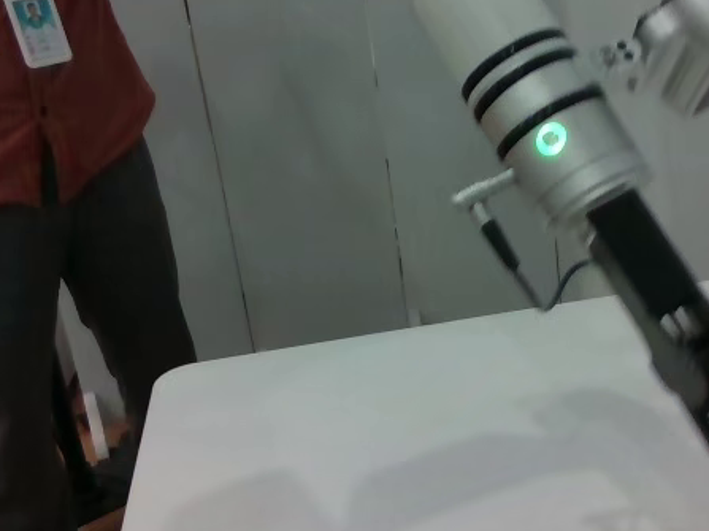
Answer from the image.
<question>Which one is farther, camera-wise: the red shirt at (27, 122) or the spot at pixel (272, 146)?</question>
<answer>The spot at pixel (272, 146) is the farther one.</answer>
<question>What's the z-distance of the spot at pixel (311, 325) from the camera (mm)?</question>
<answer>2199 millimeters from the camera.</answer>
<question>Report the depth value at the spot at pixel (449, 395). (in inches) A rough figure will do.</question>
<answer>The depth is 27 inches.</answer>
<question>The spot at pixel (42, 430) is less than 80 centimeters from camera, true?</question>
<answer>No.</answer>
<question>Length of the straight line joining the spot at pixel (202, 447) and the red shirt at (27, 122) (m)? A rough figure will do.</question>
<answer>approx 0.68 meters</answer>
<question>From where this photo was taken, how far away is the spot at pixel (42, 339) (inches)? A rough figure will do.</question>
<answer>Its depth is about 51 inches.</answer>
